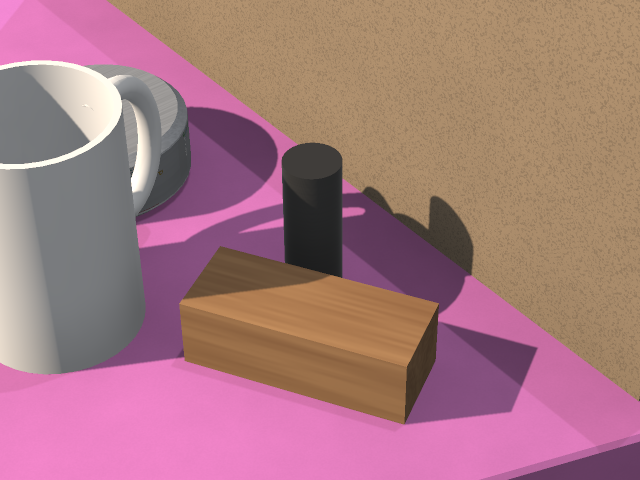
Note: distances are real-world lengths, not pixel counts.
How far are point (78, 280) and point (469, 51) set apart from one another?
17.3 centimetres

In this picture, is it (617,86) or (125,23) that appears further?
(125,23)

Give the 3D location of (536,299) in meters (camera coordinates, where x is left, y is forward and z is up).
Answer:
(-0.088, 0.588, -0.024)

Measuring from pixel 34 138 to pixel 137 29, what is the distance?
8.03 inches

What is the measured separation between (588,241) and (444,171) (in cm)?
8.1

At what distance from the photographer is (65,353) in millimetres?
570

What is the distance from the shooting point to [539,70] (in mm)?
528

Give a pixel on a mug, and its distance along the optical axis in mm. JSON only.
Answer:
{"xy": [71, 214], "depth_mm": 529}

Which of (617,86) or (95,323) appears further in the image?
(95,323)

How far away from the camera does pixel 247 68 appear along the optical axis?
27.61 inches

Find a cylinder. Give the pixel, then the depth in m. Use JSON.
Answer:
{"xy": [313, 207], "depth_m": 0.578}

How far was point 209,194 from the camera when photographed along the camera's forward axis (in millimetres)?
664

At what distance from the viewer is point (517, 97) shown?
544 mm

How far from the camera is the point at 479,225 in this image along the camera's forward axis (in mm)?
599

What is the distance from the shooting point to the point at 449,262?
2.053 ft

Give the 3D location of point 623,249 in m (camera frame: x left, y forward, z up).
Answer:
(-0.111, 0.531, -0.003)

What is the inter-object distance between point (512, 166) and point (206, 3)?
212 millimetres

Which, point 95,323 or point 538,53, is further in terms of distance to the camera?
point 95,323

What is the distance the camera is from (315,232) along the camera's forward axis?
58.7 centimetres
